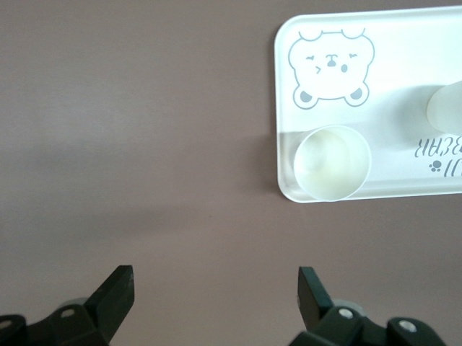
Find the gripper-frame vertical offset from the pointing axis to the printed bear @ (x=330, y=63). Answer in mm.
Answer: 182 millimeters up.
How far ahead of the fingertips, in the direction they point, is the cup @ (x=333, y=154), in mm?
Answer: ~196 millimeters.
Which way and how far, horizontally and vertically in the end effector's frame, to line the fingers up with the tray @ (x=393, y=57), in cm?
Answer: 20.2 centimeters right and 18.9 centimeters up.
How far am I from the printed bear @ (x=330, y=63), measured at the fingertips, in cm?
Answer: ~28.8 centimeters.
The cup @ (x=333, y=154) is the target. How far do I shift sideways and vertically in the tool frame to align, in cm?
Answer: 13.6 centimeters right and 7.3 centimeters up.
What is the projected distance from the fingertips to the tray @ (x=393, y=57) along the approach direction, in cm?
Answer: ~18.5 centimeters.
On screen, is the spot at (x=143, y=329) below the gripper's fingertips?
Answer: Yes.
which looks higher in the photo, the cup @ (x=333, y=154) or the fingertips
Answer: The cup @ (x=333, y=154).
